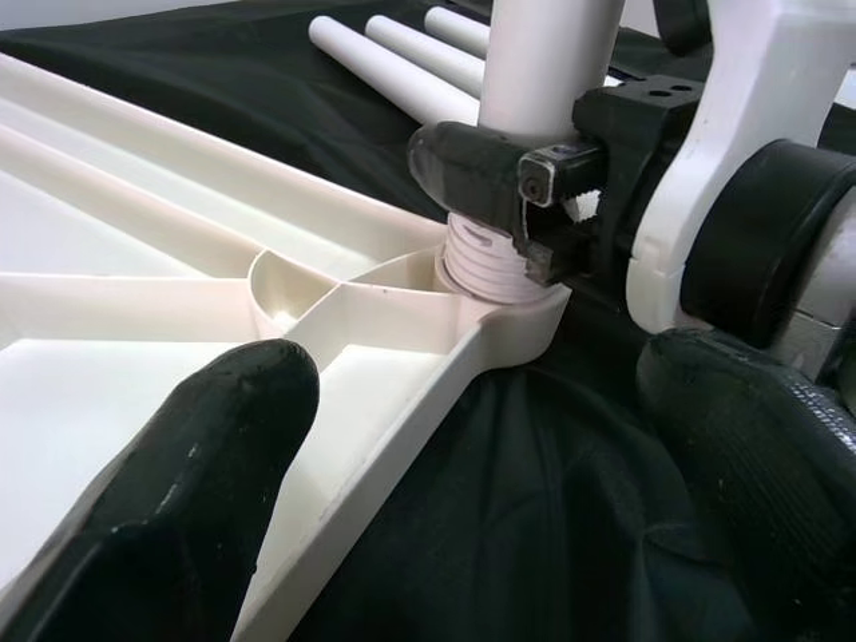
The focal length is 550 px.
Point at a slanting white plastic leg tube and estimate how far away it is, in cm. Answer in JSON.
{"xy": [417, 92], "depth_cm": 36.0}
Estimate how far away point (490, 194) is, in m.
0.17
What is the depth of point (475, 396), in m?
0.20
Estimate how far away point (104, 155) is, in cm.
31.0
